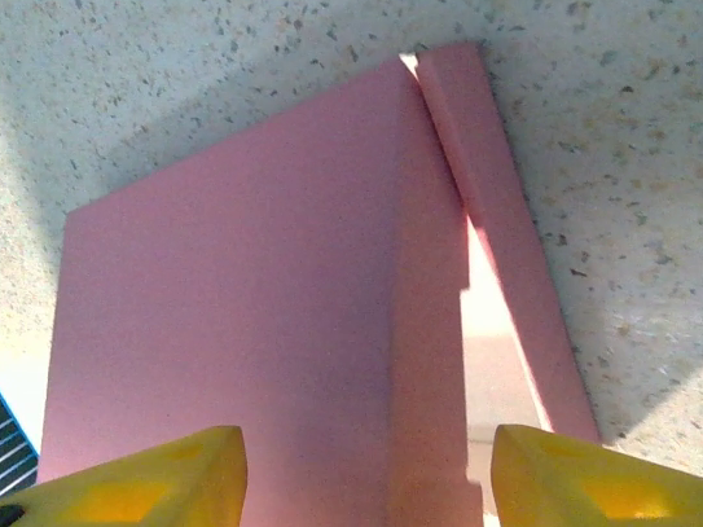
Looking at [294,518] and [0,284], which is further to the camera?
[0,284]

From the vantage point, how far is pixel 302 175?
0.128 meters

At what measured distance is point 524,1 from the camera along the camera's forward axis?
4.55 inches

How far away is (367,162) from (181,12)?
0.359 feet

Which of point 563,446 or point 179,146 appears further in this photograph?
point 179,146

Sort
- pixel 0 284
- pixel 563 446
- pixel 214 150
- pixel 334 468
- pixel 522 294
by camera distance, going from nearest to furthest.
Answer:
1. pixel 563 446
2. pixel 334 468
3. pixel 522 294
4. pixel 214 150
5. pixel 0 284

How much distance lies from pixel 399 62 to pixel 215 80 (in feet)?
0.304

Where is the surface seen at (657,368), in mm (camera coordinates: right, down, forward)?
(83, 28, 135)

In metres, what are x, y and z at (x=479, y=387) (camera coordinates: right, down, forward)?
(0.043, 0.042, 0.171)

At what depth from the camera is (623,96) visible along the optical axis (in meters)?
0.113

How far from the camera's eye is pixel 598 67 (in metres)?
0.113

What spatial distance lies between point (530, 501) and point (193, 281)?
0.114 m

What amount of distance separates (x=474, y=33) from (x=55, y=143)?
0.757 ft

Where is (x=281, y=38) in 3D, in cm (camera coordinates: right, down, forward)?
(-2.2, -7.0, 15.7)

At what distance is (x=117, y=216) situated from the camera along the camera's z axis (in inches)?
7.75

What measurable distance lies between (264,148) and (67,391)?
139 mm

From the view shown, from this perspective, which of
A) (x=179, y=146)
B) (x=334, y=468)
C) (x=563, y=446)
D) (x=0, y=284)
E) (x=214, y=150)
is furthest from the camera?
(x=0, y=284)

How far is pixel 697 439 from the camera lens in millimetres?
137

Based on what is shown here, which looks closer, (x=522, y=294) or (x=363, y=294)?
(x=363, y=294)

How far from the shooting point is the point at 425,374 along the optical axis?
10.7 centimetres

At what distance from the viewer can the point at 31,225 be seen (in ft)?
1.068

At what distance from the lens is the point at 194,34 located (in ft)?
0.581

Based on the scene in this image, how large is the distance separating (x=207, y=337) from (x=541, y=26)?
0.118 metres
